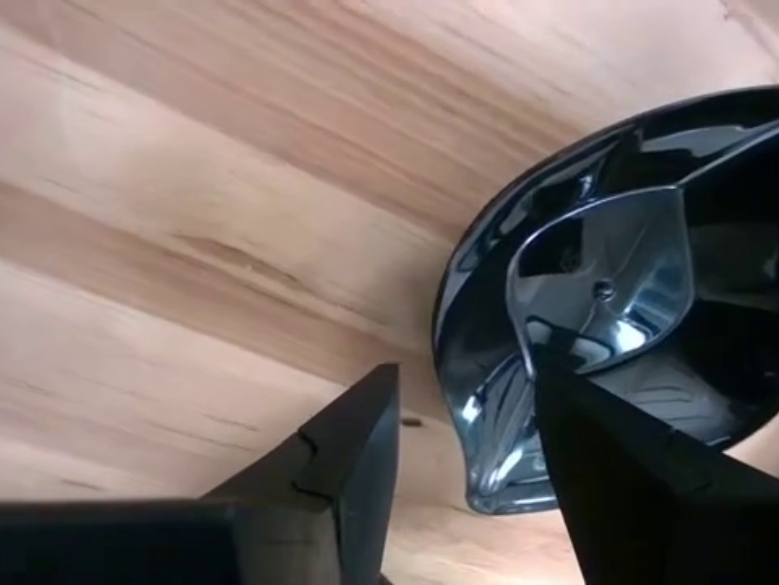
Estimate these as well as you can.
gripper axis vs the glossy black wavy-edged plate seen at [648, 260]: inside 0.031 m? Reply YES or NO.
NO

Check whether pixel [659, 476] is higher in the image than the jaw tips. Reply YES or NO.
NO

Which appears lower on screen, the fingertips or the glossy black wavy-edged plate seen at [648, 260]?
the fingertips

